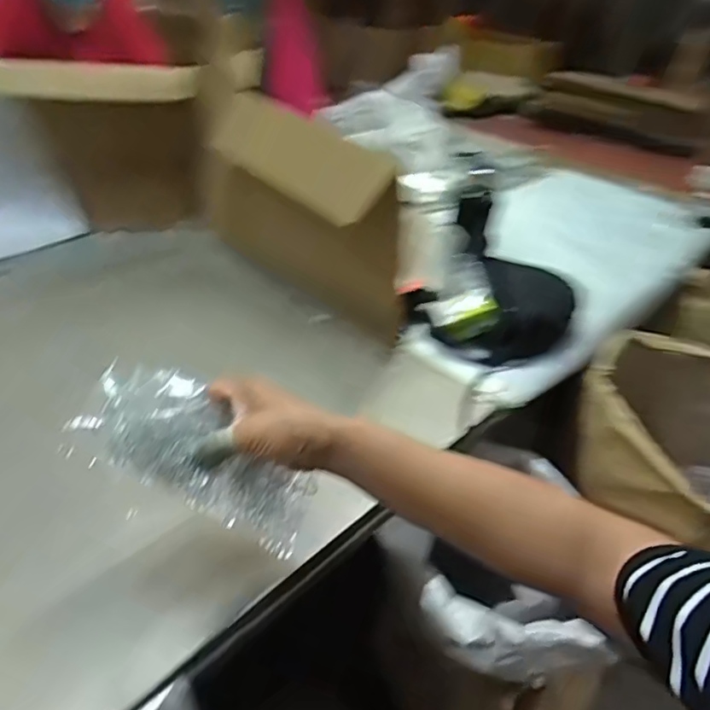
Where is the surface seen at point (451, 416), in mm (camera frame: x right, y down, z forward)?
(129, 83, 745)

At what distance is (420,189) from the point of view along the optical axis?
1.262m

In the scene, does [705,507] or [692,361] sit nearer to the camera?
[705,507]

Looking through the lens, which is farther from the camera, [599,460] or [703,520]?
[599,460]

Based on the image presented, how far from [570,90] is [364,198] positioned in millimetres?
1903

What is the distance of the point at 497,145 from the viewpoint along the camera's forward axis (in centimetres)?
200.3

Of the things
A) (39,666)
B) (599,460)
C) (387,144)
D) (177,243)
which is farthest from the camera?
(387,144)

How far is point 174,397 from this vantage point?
16.79 inches

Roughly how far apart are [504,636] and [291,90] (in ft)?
3.459

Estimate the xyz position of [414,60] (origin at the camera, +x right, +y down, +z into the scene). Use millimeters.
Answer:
(253, -1259, 2360)

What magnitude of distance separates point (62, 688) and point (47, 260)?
688mm

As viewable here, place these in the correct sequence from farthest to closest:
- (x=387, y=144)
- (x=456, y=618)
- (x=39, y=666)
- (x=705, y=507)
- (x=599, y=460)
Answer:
(x=387, y=144) > (x=599, y=460) > (x=705, y=507) > (x=456, y=618) > (x=39, y=666)

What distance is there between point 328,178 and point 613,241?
86.8cm

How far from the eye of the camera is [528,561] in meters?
0.410

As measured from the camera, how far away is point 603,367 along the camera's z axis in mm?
862

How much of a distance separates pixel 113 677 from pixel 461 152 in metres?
1.681

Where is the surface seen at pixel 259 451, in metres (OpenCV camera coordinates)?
(-0.070, 0.072, 0.409)

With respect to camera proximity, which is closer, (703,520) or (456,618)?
(456,618)

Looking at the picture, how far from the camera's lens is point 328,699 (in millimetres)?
801

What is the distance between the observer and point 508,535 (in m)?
0.412

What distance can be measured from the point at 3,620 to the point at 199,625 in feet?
0.459

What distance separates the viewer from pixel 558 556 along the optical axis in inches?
15.78

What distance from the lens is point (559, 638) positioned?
55.3cm
